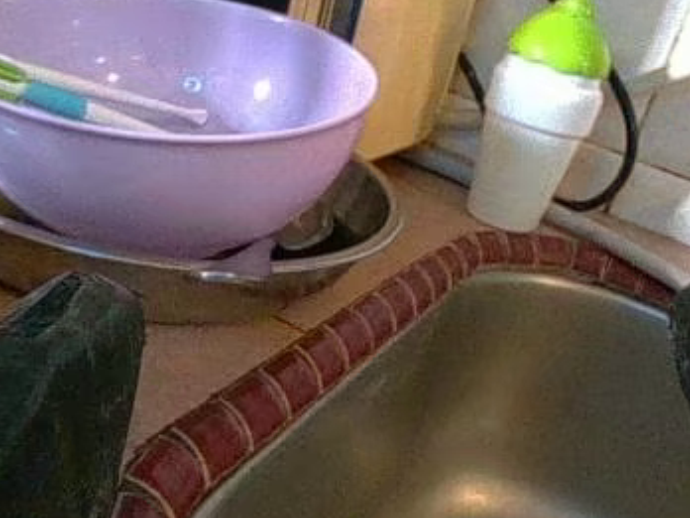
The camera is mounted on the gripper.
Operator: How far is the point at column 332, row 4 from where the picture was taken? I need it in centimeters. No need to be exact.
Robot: 34 centimeters
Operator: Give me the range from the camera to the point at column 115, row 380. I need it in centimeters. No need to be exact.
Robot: 9 centimeters
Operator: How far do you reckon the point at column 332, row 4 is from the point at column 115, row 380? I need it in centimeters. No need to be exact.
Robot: 28 centimeters
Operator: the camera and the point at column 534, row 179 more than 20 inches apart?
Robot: no
